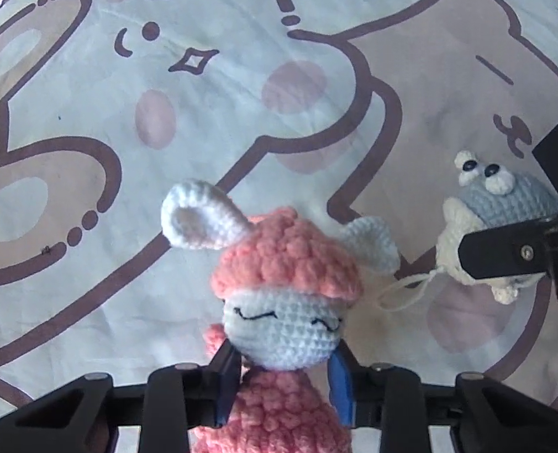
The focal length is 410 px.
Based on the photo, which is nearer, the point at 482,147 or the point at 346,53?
the point at 482,147

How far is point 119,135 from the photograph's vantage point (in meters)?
0.252

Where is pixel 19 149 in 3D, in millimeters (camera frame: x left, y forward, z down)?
(191, 256, -60)

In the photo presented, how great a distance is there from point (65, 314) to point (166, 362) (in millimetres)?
70

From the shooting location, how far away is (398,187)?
0.233m

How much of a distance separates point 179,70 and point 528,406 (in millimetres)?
276

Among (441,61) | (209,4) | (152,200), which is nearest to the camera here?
(152,200)

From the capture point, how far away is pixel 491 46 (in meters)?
0.277

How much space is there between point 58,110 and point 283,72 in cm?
16.6

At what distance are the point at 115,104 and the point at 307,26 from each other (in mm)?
149

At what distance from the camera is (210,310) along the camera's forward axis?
21.2cm

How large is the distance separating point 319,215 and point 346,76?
10.4 cm

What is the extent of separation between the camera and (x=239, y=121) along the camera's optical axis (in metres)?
0.250

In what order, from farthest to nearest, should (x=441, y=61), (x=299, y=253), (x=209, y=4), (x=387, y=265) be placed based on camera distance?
(x=209, y=4), (x=441, y=61), (x=387, y=265), (x=299, y=253)

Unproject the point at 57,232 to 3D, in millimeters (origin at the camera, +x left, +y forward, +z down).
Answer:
(138, 231, 2)

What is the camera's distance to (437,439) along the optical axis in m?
0.178

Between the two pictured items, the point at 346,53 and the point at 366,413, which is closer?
the point at 366,413

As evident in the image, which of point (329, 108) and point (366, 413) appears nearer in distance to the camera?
point (366, 413)

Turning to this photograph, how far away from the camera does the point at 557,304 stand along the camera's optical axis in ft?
0.678

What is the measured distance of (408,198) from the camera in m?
0.230

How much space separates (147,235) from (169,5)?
0.200 m

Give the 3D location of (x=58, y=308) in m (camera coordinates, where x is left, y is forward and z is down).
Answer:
(0.131, 0.216, 0.047)

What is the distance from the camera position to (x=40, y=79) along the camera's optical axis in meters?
0.278
